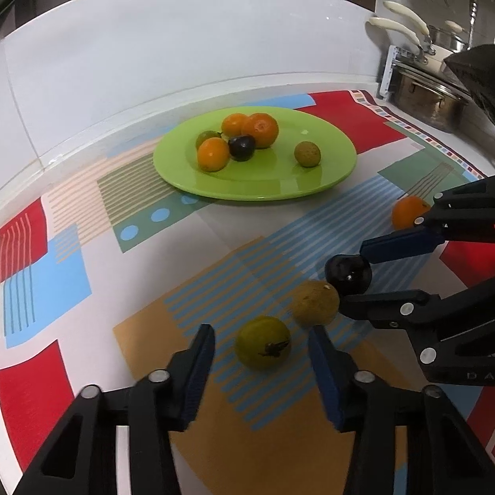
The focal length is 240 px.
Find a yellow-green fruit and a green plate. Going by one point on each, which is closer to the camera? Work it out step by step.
Yellow-green fruit: pixel (263, 342), depth ≈ 11.1 cm
Green plate: pixel (271, 176), depth ≈ 21.7 cm
Depths: 11.1 < 21.7
Closer to the camera: yellow-green fruit
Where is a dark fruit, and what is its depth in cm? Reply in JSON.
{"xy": [348, 274], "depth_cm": 13.6}
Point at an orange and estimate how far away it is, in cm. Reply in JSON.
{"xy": [260, 126], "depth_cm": 22.3}
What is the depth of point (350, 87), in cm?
39.5
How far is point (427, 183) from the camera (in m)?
0.238
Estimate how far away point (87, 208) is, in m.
0.201
